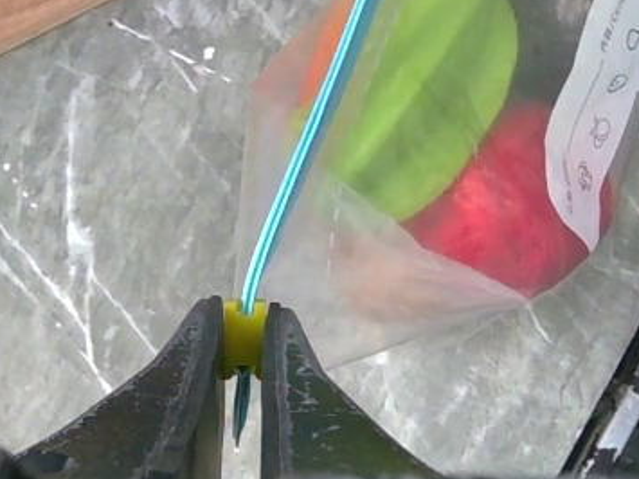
how far apart the surface at (630, 184) and the surface at (450, 359)
A rough figure will do. Tell me briefly.
Answer:
Around 0.12 meters, point to point.
How far back from the surface at (362, 355) is the surface at (161, 62) along the optical axis? A rough figure will do. Tell me briefly.
Answer:
0.06 meters, approximately.
Work out how far the surface at (630, 184) is from the camera's viewpoint. A rough figure will do. Tell me briefly.
Answer:
About 0.37 meters from the camera.
How far away from the viewer does the surface at (40, 317) sit? A rough figure will do. Tell me briefly.
Answer:
Looks like 0.40 meters.
Farther one, the surface at (180, 366) or the surface at (450, 359)? Tell me briefly.
Answer:
The surface at (450, 359) lies farther out.
Distance, the surface at (40, 317) to the surface at (180, 366)? A rough figure will do. Tell me briefly.
Answer:
My estimate is 0.32 meters.
What is the distance between the surface at (362, 355) and the surface at (22, 276), measured point to point? A rough figure will do. Tell me briefly.
Answer:
About 0.18 meters, straight-line.
From where this photo was taken, how far away is the surface at (22, 276)? A rough figure will do. Tell me briefly.
Answer:
About 0.40 meters from the camera.
